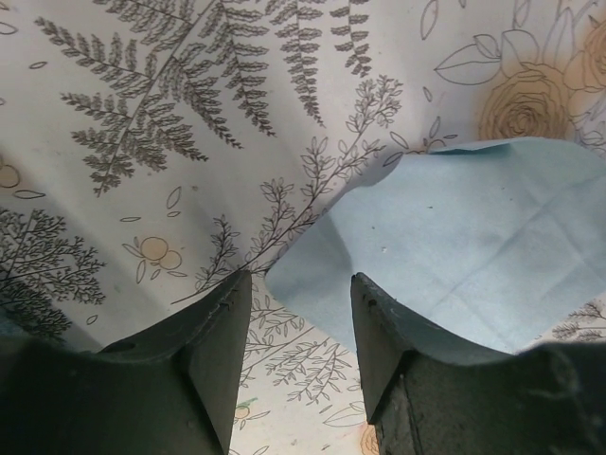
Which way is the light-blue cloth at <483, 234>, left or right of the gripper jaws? right
